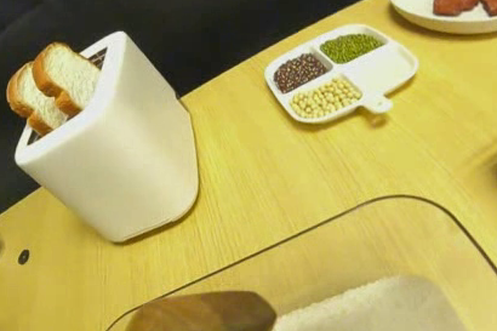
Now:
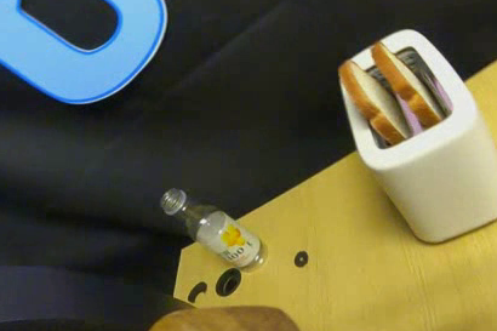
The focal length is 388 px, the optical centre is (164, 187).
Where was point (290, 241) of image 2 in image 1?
[19, 240]
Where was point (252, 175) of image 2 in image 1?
[0, 176]
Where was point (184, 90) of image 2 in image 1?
out of view
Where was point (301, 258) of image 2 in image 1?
[24, 256]
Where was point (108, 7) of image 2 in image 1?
out of view
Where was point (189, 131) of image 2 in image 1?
out of view
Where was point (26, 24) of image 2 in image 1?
out of view
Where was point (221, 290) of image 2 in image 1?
out of view
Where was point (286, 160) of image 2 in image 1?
hidden
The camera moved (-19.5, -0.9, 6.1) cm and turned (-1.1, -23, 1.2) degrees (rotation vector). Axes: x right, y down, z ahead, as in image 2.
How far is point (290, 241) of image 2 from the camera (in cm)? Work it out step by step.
Same point in image 1: (19, 240)
Lens distortion: too large to triangulate
Depth: about 62.6 cm
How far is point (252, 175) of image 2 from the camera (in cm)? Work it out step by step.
Same point in image 1: (0, 176)
Lens distortion: too large to triangulate
Depth: about 78.2 cm
